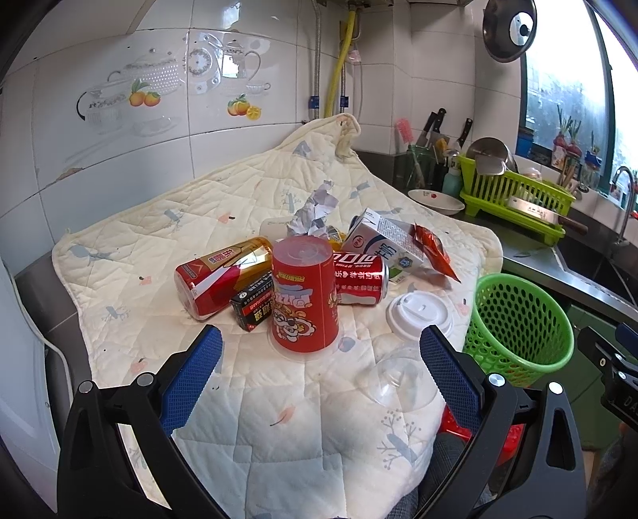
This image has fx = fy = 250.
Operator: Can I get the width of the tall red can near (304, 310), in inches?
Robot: Best guess: 2.3 in.
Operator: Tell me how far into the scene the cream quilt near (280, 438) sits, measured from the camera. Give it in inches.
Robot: About 6.8 in.
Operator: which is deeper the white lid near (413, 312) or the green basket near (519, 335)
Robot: Looks like the green basket.
